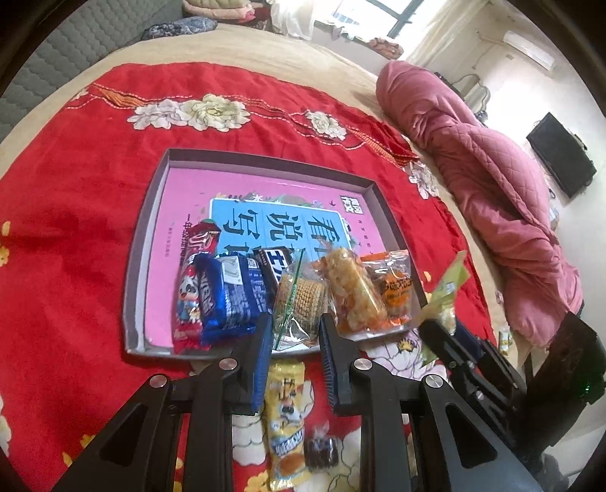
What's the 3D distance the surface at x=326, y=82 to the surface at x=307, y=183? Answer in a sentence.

The direct distance between the surface at x=326, y=82 and the surface at x=307, y=183 works out to 60.0 centimetres.

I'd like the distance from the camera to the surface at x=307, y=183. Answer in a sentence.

Measured from the camera, the surface at x=307, y=183 is 31.5 centimetres away.

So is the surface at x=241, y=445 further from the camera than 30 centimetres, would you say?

No.

